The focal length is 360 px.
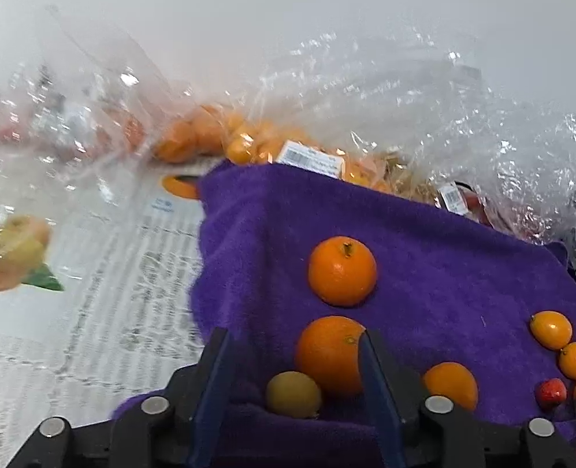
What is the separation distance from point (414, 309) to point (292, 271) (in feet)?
0.294

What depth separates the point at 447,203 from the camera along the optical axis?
32.9 centimetres

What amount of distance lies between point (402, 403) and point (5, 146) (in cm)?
25.9

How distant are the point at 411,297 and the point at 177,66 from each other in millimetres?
335

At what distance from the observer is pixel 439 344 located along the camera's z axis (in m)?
0.209

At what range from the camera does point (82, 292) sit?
0.560 feet

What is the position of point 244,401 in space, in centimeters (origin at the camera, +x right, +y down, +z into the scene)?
(-1.6, 5.9, 11.5)

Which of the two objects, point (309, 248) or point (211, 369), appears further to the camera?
point (309, 248)

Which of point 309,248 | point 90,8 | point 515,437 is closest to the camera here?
point 515,437

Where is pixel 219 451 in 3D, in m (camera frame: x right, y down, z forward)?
(-0.025, 0.077, 0.107)

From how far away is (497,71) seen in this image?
0.371 metres

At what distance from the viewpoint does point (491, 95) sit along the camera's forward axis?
0.348m

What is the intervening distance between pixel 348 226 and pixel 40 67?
29.2 centimetres

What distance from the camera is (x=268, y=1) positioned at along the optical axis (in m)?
0.320

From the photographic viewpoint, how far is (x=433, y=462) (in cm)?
6.0

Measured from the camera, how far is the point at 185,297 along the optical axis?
192mm

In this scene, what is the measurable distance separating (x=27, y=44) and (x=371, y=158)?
1.446ft

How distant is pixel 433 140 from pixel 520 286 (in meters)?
0.182

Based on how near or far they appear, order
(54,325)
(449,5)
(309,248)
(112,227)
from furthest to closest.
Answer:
(449,5) → (309,248) → (112,227) → (54,325)

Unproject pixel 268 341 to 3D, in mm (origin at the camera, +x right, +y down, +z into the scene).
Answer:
(-10, 53, 168)

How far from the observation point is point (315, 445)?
11.3cm

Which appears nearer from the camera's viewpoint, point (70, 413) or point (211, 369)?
point (211, 369)

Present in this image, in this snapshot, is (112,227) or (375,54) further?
(375,54)
